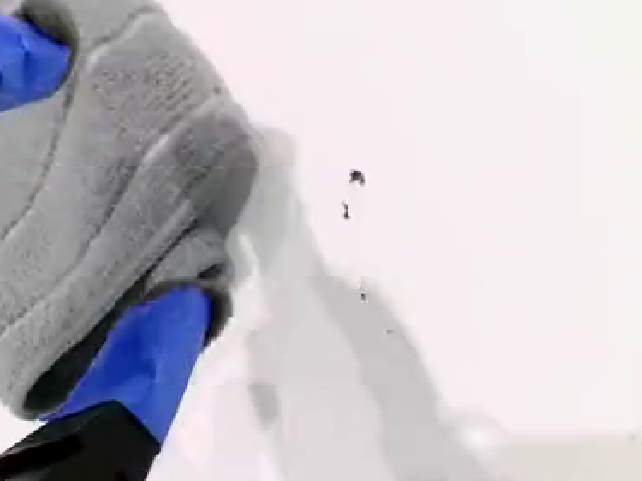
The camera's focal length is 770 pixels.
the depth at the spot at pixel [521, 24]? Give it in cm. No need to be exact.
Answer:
I'd estimate 16cm.
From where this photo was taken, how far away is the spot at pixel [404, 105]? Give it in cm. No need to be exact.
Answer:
Maybe 18cm.
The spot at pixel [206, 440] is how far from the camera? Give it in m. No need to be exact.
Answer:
I'd estimate 0.22m.
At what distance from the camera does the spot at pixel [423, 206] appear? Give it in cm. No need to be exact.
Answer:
18cm.
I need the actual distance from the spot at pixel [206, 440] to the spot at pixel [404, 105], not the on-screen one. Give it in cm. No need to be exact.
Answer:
roughly 11cm
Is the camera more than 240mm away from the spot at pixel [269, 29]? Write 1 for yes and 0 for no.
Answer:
0
